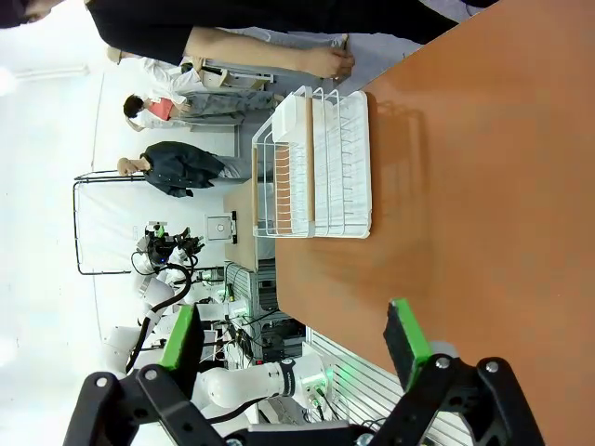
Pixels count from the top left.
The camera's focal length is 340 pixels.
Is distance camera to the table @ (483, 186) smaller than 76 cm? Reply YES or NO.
YES
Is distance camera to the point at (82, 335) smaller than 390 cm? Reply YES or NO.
YES
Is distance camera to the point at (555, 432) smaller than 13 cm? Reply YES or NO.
NO
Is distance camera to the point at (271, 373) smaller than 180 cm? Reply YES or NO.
YES
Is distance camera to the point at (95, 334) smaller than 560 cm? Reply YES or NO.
YES
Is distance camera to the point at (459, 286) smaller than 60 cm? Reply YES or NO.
YES
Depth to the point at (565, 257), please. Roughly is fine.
30 cm
